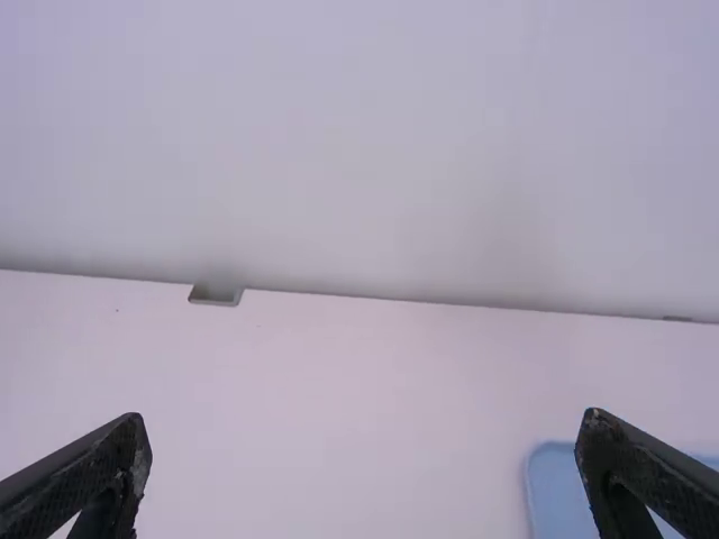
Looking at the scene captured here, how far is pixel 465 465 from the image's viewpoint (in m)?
0.401

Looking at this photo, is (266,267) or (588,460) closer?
(588,460)

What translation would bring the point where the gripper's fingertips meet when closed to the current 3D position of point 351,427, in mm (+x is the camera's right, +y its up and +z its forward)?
(-10, -113, 331)

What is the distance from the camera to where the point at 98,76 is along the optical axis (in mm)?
411

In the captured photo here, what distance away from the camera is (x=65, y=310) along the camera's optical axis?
526 millimetres

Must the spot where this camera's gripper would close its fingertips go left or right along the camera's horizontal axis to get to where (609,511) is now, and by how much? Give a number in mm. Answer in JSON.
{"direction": "right", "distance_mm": 46}

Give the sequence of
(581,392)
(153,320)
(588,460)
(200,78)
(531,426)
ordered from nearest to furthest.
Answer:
1. (588,460)
2. (200,78)
3. (531,426)
4. (581,392)
5. (153,320)

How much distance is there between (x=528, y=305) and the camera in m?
0.558

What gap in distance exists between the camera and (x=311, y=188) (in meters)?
0.471

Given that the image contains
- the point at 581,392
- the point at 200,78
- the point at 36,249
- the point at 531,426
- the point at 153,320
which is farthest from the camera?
the point at 36,249

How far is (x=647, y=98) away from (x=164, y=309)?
544 millimetres

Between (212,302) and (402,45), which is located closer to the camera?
(402,45)

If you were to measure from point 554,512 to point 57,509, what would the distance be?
0.403 meters

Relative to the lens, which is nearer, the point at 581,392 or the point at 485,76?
the point at 485,76

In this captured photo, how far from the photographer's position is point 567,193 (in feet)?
1.461

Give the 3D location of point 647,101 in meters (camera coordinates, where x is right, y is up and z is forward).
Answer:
(0.248, 0.150, 0.377)

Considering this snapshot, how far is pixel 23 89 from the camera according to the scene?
42.7 centimetres

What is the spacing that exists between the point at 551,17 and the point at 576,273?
0.930 ft

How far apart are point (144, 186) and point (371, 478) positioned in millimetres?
392

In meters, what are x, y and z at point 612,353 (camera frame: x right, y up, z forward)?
(0.284, -0.088, 0.493)

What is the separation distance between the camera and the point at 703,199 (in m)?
0.434

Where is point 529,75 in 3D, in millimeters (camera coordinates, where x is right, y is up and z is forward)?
(144, 170, 372)

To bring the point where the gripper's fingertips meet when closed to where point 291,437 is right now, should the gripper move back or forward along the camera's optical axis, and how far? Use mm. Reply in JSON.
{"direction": "forward", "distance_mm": 323}

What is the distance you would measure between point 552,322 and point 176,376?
0.430m

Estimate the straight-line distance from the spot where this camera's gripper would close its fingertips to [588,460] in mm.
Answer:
47

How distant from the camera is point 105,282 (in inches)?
22.08

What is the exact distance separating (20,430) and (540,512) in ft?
1.585
